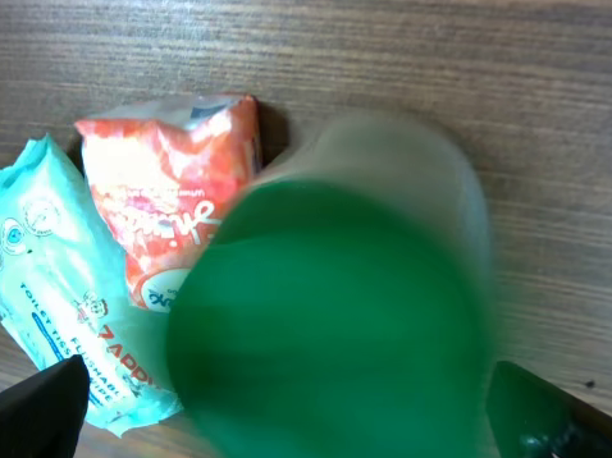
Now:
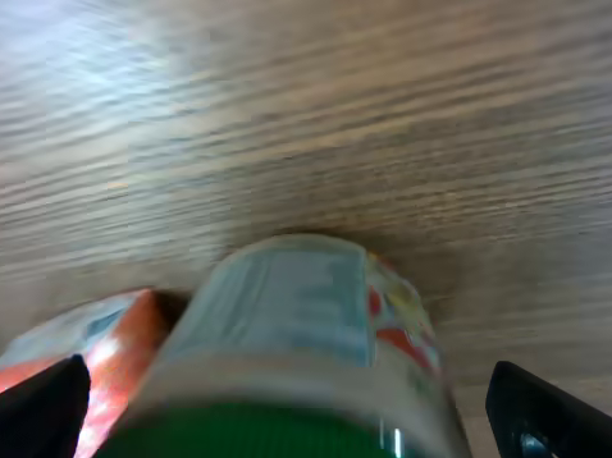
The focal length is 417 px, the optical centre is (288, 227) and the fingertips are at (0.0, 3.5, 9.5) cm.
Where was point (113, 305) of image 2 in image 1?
[214, 100]
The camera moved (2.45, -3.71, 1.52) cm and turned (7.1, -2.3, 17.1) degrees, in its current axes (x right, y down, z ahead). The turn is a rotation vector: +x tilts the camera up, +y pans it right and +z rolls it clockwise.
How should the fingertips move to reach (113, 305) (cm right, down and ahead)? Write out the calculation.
In image 1: (214, 100)
Lens distortion: small
Corrected for the turn = (214, 100) rotated by (-7.1, 2.3, -17.1) degrees = (207, 178)
Parallax in y = 178 - 305 = -127 px
Pixels from centre = 178 - 227 = -49 px
Depth = (focal length * move down - pixels from centre * move ahead) / parallax = (417 * (-3.71) - (-49) * 1.52) / (-127) = (-1547.07 - (-74.48)) / (-127) = -1472.59 / (-127) = 11.6 cm
Right of the camera = (x - centre x) * depth / focal length = (113 - 288) * 11.6 / 417 = -4.9 cm
Down from the camera = (y - centre y) * depth / focal length = (305 - 227) * 11.6 / 417 = 2.2 cm
From the fingertips = (right, down, depth) - fingertips = (-4.9, 2.2, 11.6) - (0.0, 3.5, 9.5) = (-4.9, -1.3, 2.1) cm
Between the fingers? no
